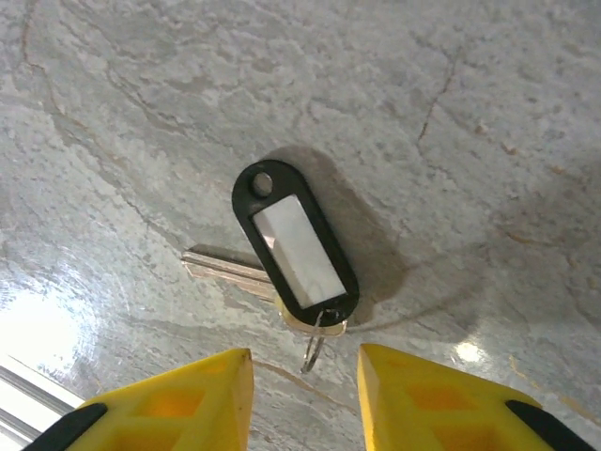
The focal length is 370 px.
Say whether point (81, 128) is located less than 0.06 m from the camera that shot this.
no
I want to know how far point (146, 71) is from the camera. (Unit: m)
0.097
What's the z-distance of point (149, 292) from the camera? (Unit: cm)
12.2
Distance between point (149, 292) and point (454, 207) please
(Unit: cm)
9.8
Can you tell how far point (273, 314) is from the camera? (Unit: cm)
11.1
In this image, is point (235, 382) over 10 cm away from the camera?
no
